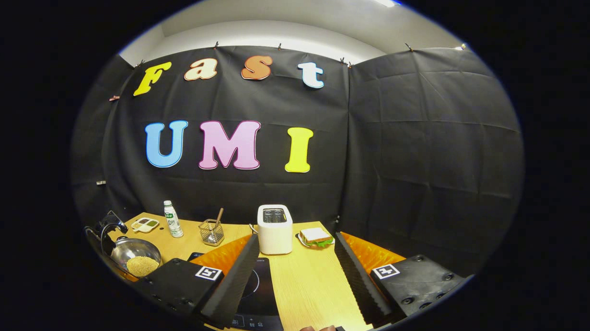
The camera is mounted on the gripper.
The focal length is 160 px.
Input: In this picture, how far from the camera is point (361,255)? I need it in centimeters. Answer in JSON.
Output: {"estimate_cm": 9.0}
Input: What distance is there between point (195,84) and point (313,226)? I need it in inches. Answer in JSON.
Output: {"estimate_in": 49.6}
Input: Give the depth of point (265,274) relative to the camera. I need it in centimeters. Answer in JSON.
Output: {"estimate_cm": 33.0}
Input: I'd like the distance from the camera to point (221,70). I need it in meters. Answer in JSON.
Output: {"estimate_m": 0.804}
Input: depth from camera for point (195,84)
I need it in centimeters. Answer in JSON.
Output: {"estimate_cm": 74.6}
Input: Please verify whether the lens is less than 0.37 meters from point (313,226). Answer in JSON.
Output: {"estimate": false}
